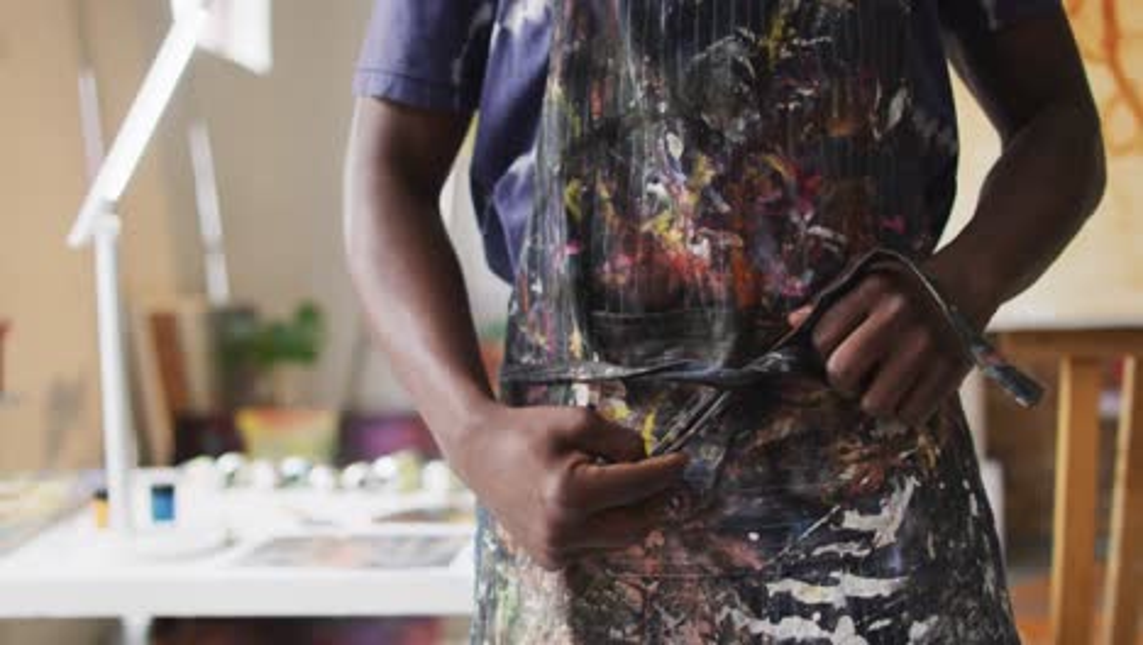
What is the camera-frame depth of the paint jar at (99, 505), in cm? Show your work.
Opposite edges: (100, 486), (101, 528)
True size across the line of sight ≈ 5.1 cm
Size in the image = √((101 − 100)² + (528 − 486)²) = 42 px
Focal length ≈ 1260 px
Distance from the camera = focal length × true size ÷ size in the image = 1260 × 5.1 ÷ 42 = 153.0 cm
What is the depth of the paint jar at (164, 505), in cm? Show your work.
Opposite edges: (163, 482), (162, 523)
True size across the line of sight ≈ 4.8 cm
Size in the image = √((163 − 162)² + (523 − 482)²) = 41 px
Distance from the camera = focal length × true size ÷ size in the image = 1260 × 4.8 ÷ 41 = 147.5 cm
